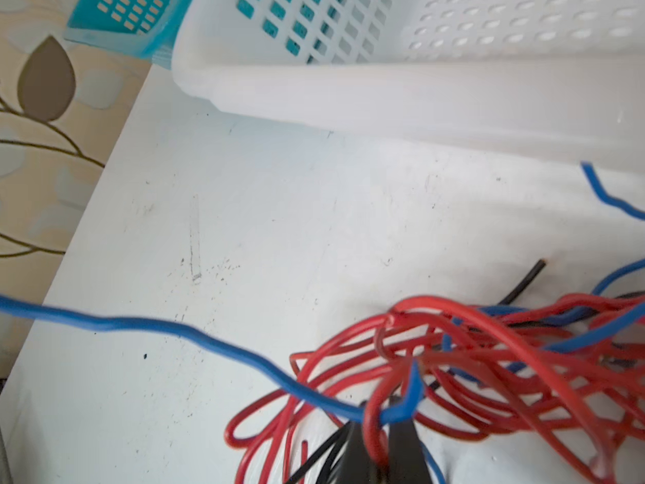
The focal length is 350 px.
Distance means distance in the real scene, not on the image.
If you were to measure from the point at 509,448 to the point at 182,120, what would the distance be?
0.432 meters

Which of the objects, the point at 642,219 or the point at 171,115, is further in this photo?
the point at 171,115

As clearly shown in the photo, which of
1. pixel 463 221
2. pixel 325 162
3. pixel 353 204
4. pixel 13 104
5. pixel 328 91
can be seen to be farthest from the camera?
pixel 13 104

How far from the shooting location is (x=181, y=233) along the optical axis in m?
0.352

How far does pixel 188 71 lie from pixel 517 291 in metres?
0.165

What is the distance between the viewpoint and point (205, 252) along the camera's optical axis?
1.030 ft

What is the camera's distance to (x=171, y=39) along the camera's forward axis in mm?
204

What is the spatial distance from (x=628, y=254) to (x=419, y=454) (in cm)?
11.0

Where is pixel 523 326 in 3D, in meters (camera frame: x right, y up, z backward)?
(0.079, -0.031, -0.126)

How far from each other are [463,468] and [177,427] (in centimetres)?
21.1

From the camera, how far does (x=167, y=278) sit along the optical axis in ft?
1.133

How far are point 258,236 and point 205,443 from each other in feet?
0.432

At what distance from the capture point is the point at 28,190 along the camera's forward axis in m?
0.572

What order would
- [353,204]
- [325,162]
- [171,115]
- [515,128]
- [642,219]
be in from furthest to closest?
[171,115] > [325,162] > [353,204] > [642,219] > [515,128]

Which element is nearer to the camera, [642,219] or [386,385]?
[386,385]

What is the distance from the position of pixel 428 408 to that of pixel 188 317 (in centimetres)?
21.4

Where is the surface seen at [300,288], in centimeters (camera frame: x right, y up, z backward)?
(-1.1, -2.7, -22.7)

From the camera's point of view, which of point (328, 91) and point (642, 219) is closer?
point (328, 91)

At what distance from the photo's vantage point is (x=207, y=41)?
16.8cm

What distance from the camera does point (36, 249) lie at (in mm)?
593

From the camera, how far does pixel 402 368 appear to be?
0.097 meters

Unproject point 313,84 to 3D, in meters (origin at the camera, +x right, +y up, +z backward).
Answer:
(-0.002, 0.041, -0.094)

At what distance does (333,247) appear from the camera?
0.712 feet
